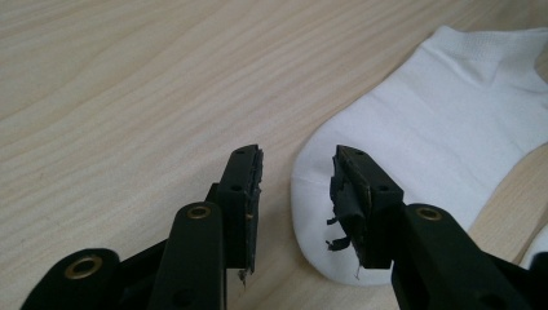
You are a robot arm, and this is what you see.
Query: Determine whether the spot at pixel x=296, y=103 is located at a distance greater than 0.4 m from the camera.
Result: no
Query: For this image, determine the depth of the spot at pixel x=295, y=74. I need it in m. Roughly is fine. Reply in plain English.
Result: The depth of the spot at pixel x=295, y=74 is 0.16 m.
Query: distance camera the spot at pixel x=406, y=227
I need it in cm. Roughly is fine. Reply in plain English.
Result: In this image, the depth of the spot at pixel x=406, y=227 is roughly 7 cm.
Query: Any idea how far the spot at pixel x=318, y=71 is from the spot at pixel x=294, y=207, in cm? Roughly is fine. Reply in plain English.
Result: In the real scene, the spot at pixel x=318, y=71 and the spot at pixel x=294, y=207 are separated by 8 cm, point to point.
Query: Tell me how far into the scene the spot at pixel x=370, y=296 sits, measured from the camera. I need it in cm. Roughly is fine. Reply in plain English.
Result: Along the camera's viewing axis, the spot at pixel x=370, y=296 is 12 cm out.
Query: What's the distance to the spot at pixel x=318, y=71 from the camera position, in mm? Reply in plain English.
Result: In camera coordinates, the spot at pixel x=318, y=71 has a depth of 160 mm.
